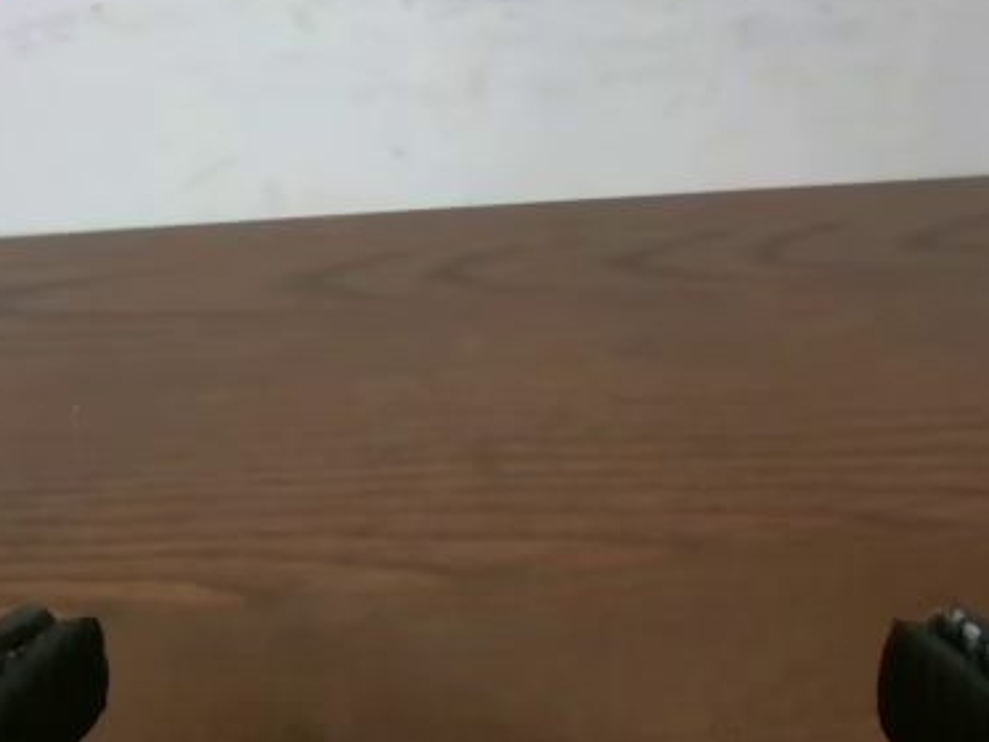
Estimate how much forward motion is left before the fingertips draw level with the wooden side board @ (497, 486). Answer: Close to 233 mm.
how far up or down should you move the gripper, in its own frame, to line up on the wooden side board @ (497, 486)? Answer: Move the gripper 139 mm down.
